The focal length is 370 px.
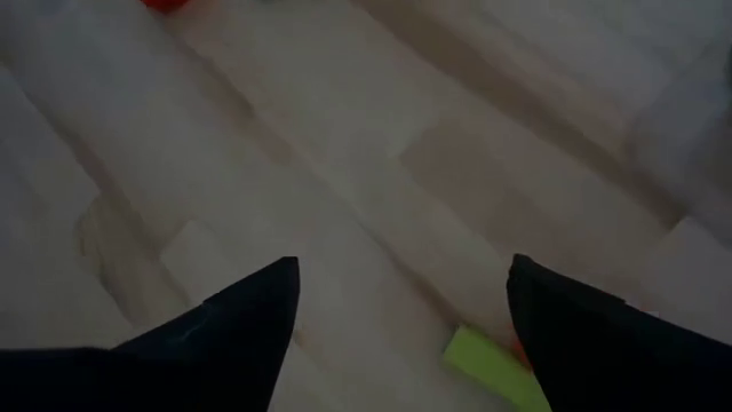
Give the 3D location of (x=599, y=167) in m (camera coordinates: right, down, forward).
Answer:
(0.143, -0.025, 0.228)

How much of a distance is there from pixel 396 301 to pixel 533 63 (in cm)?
18.2

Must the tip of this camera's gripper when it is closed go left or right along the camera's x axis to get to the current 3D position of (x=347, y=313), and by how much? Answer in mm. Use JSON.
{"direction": "left", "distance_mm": 26}

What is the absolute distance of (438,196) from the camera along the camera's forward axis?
0.247 m

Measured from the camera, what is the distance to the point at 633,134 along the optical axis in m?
0.227

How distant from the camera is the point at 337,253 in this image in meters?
0.257

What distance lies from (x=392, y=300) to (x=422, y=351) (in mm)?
37

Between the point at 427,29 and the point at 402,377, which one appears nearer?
the point at 402,377

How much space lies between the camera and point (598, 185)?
0.227 m

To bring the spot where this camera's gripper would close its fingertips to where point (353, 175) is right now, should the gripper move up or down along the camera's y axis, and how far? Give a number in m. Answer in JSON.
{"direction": "up", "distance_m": 0.041}

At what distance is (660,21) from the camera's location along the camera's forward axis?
0.232 metres

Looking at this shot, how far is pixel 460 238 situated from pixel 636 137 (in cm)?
12.4

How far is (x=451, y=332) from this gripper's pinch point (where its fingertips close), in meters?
0.145

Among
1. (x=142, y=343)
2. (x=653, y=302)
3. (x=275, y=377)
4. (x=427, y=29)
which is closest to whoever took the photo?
(x=142, y=343)

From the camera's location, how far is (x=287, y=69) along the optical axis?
0.933 feet

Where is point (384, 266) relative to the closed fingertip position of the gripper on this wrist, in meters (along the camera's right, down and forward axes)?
(0.000, 0.021, 0.140)

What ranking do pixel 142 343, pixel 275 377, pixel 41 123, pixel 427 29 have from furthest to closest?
pixel 41 123, pixel 427 29, pixel 275 377, pixel 142 343

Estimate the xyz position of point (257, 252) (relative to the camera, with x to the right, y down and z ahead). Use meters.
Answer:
(-0.081, 0.033, 0.270)

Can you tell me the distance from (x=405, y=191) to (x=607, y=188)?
12.5 centimetres

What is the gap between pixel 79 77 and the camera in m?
0.328

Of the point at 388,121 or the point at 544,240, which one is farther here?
the point at 388,121

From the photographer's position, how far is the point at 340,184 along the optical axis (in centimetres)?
26.3

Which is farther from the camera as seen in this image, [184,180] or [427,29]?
[184,180]

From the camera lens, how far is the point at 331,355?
249 millimetres

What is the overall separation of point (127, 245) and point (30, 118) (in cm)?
16.6

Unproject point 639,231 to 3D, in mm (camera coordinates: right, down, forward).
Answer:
(161, 14, 219)

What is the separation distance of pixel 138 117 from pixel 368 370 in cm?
27.3
